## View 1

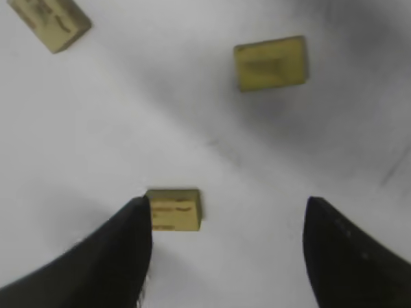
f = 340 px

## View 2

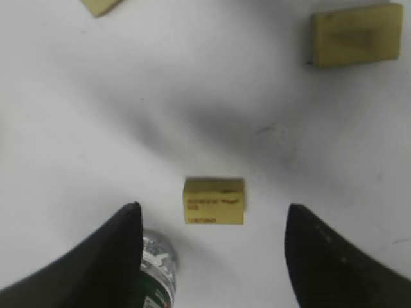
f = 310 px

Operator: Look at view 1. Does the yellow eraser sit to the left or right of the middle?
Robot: left
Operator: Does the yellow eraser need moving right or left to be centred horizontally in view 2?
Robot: left
